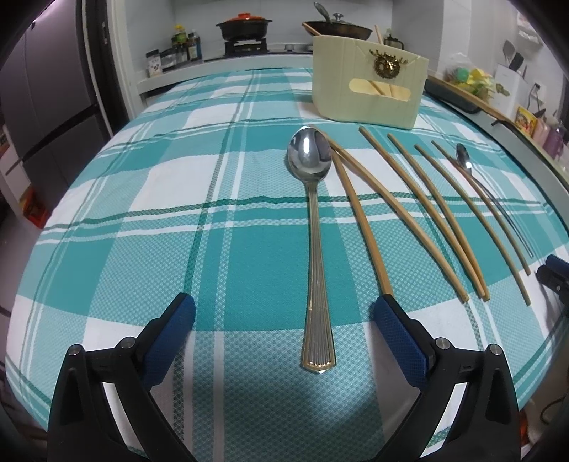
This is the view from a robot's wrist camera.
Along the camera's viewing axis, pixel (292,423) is 7 cm out.
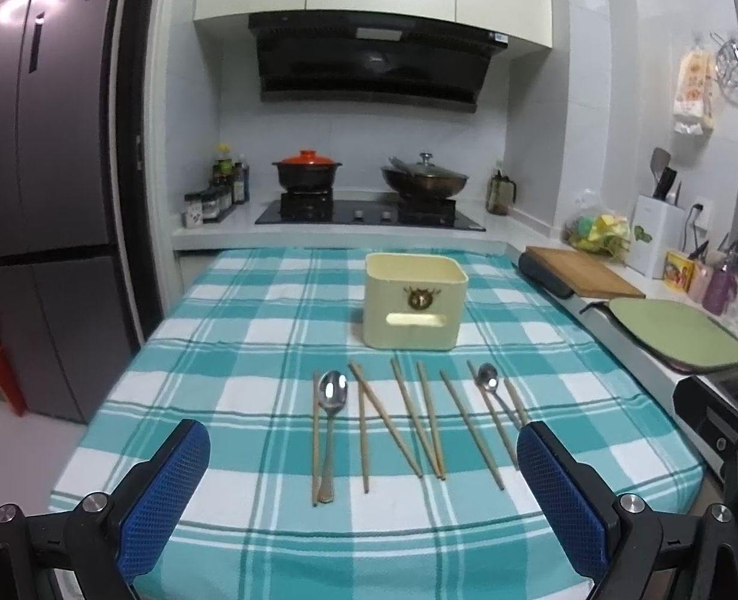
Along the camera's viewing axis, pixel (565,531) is 7 cm out.
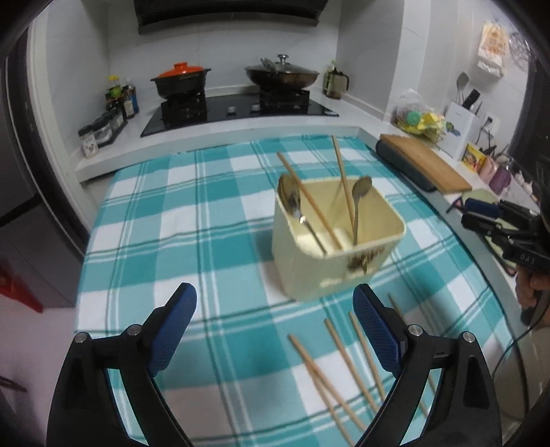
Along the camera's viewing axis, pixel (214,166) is 53 cm out.
